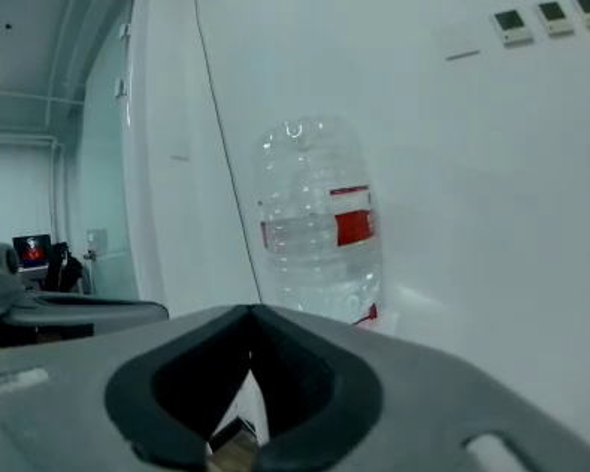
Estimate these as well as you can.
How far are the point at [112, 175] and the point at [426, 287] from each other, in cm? 120.9 centimeters
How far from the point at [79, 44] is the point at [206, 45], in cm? 232.4 centimeters
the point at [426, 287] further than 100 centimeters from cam no
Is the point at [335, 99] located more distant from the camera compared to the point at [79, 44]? no
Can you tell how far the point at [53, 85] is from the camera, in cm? 148.5 centimeters
